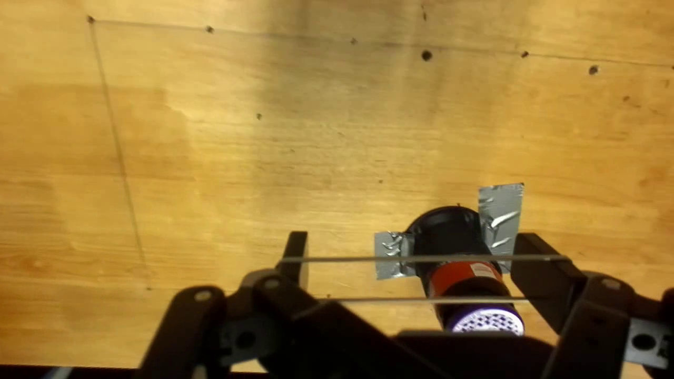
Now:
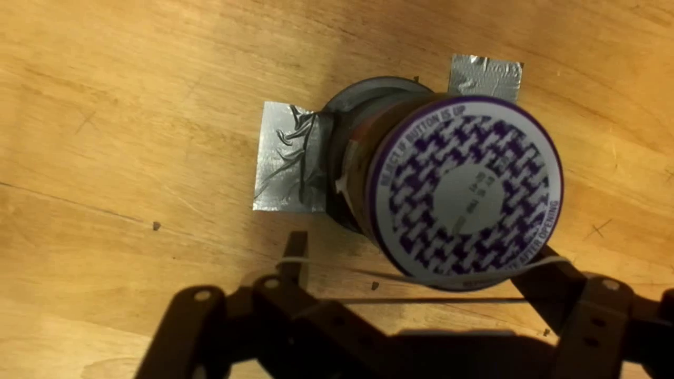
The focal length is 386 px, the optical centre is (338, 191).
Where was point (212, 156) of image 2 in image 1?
[351, 261]
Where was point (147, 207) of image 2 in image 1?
[322, 289]
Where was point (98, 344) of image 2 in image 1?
hidden
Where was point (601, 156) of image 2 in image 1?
[580, 217]
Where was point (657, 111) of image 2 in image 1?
[617, 187]
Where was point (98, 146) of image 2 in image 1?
hidden
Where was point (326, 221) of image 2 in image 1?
[416, 278]
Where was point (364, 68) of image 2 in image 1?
[427, 205]
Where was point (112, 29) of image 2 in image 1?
[290, 219]
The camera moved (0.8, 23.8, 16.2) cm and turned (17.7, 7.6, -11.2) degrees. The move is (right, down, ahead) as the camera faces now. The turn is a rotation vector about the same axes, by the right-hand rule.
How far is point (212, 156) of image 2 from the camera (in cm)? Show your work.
Match in image 1: (351, 261)
Lens distortion: small
With the camera's turn undone = (351, 261) rotated by (-17.7, -7.6, 11.2) degrees = (270, 392)
Parallax in y = 392 - 156 = 236 px
Pixels from centre = 392 - 191 = 201 px
Depth = (focal length × move down - pixels from centre × move ahead) / parallax = (386 × 23.8 - 201 × 16.2) / 236 = (9186.8 - 3256.2) / 236 = 5930.6 / 236 = 25.1 cm
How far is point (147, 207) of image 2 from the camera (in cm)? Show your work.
Match in image 1: (322, 289)
Lens distortion: small
With the camera's turn undone = (322, 289) rotated by (-17.7, -7.6, 11.2) degrees = (229, 423)
Parallax in y = 423 - 207 = 216 px
Pixels from centre = 423 - 191 = 232 px
Depth = (focal length × move down - pixels from centre × move ahead) / parallax = (386 × 23.8 - 232 × 16.2) / 216 = (9186.8 - 3758.4) / 216 = 5428.4 / 216 = 25.1 cm
